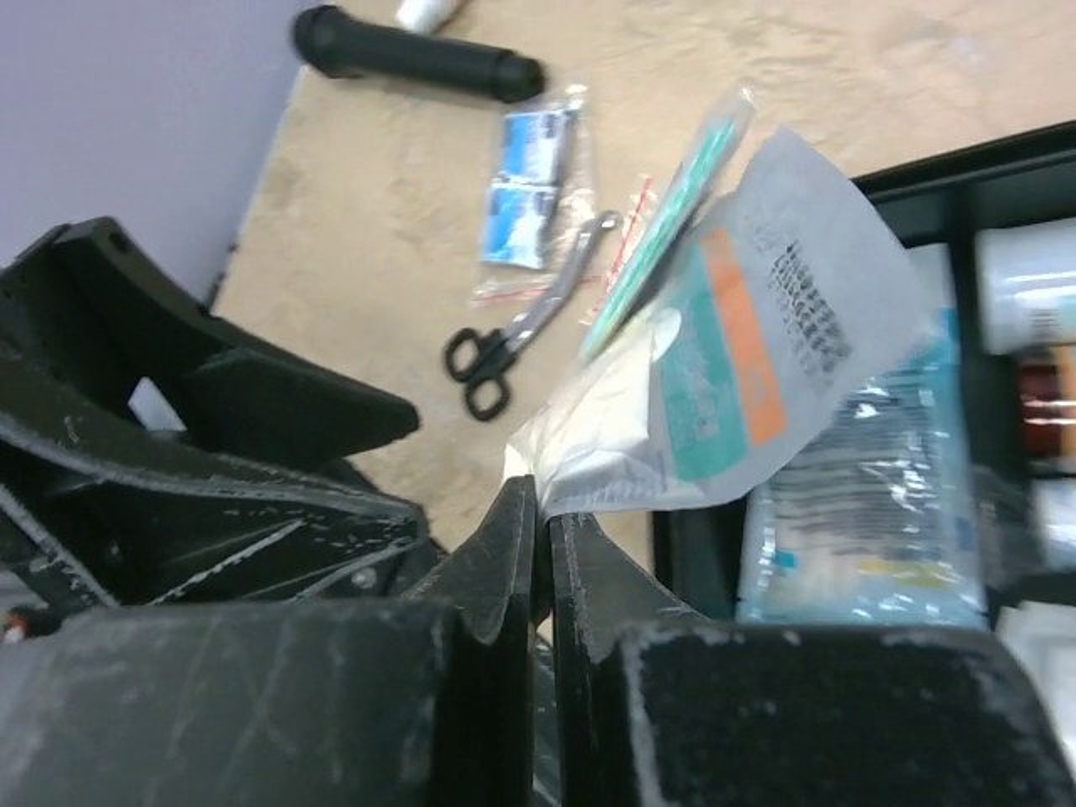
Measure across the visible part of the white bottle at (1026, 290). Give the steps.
Actual size ≈ 4.1 cm
Opposite edges: (1026, 227), (1026, 347)
Size in pixels = 347 - 227 = 120 px
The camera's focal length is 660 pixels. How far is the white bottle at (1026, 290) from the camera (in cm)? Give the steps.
Distance = focal length · actual size / size in pixels = 660 · 4.1 / 120 = 22.5 cm
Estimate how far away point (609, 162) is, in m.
0.38
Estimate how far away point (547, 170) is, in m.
0.39
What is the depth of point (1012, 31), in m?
0.27
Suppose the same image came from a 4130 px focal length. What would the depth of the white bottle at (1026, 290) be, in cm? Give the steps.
Distance = focal length · actual size / size in pixels = 4130 · 4.1 / 120 = 141.1 cm
